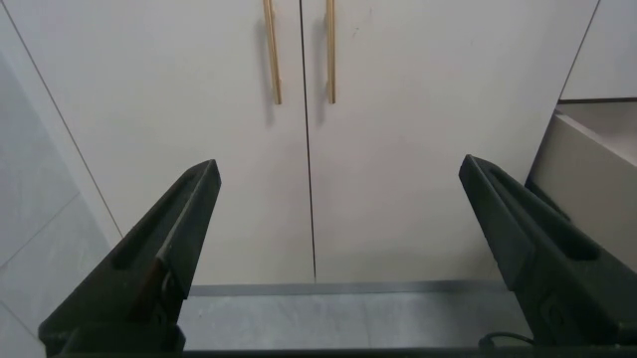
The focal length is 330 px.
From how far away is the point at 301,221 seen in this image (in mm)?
646

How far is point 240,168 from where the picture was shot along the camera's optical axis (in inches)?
22.62

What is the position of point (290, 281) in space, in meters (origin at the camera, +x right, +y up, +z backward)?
(-0.065, -0.230, -0.750)

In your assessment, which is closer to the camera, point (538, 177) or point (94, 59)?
point (94, 59)

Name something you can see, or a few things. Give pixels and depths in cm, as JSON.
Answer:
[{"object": "cupboard doors", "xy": [399, 149], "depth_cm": 55.6}]

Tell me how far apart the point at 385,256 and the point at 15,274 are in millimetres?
644

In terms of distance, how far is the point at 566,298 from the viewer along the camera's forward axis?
7.3cm

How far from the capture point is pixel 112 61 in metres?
0.470

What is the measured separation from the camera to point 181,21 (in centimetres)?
43.9

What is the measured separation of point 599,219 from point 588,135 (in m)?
0.125

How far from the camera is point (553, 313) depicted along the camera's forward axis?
0.077 meters

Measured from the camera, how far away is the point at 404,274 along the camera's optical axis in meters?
0.740

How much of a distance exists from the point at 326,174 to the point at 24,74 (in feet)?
1.614

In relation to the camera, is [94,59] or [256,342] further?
[256,342]

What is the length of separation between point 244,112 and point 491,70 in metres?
0.380

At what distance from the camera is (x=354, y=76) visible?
484mm

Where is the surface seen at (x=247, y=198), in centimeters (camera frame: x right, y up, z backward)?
(-13.4, -3.0, -61.2)
